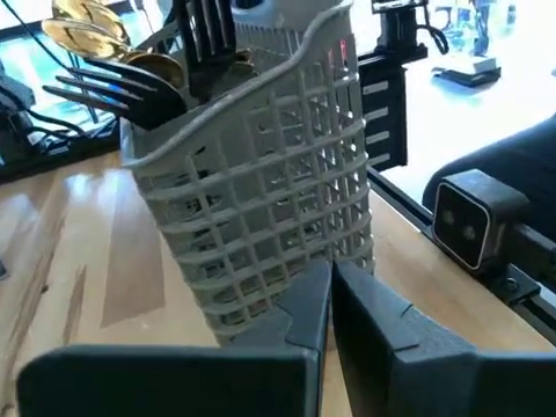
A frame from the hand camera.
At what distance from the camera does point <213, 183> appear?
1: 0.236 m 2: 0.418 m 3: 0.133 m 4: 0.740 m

3

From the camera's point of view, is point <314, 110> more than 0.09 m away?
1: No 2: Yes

2

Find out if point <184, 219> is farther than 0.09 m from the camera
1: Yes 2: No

1

